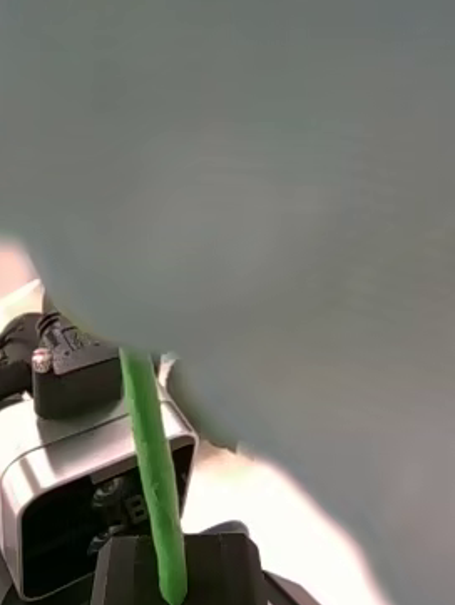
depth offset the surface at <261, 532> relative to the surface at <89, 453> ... 38 cm
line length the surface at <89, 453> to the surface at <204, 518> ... 44 cm
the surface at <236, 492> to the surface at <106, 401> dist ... 43 cm
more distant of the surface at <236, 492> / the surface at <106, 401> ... the surface at <236, 492>
